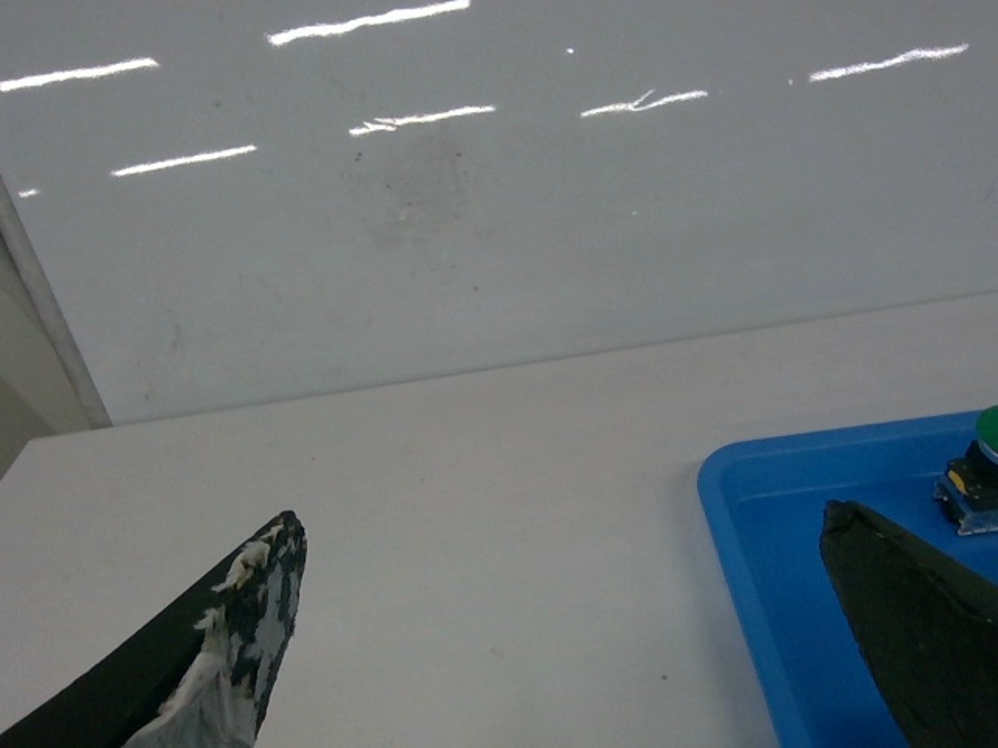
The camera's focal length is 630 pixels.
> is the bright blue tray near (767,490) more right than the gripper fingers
yes
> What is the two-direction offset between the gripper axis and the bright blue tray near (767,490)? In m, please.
right 0.154, down 0.189
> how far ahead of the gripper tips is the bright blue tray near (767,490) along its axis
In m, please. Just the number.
0.237
